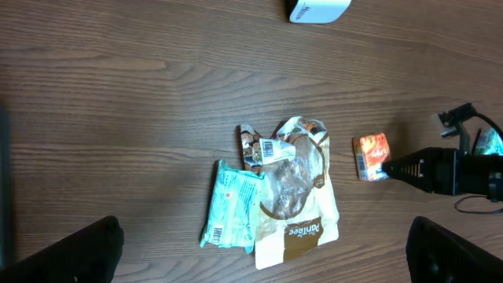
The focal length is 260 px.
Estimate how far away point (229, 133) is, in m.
0.387
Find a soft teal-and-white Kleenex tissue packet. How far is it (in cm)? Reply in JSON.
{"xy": [233, 217], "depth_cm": 36.3}
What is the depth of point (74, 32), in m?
0.331
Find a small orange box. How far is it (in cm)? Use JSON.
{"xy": [371, 146], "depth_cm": 42.9}
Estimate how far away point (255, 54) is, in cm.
39.9
